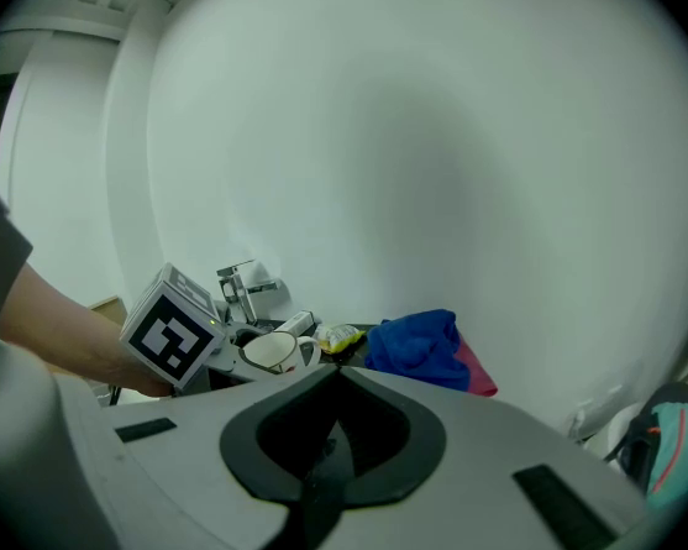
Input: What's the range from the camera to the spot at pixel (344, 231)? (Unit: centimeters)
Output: Looks like 36.2 cm.
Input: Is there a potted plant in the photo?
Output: No, there is no potted plant in view.
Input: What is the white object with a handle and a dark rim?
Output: A mug
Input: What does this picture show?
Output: A wide-angle view over a grey surface with a dark fitting in the middle, with a person's arm near a cube bearing a black-and-white marker, a faucet, a mug, and a blue cloth against a plain pale wall.
